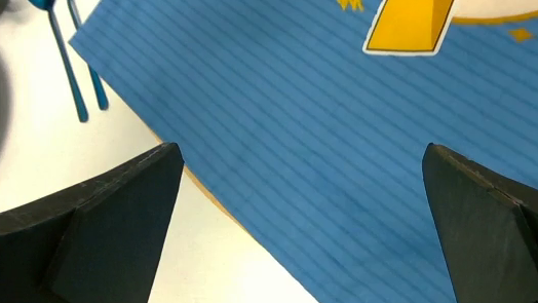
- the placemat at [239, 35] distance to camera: 15 inches
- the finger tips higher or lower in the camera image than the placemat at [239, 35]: lower
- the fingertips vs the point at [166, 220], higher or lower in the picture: higher
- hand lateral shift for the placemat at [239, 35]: left by 2 inches
